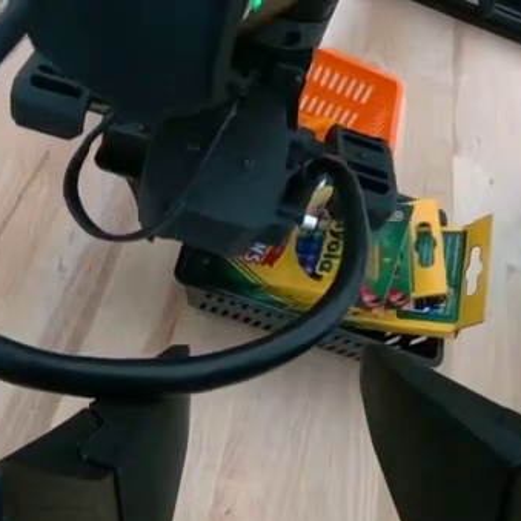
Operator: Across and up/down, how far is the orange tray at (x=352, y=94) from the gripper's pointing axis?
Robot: Move the gripper 84 millimetres right and 55 millimetres up.
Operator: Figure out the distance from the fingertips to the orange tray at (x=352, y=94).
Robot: About 323 millimetres straight-line.
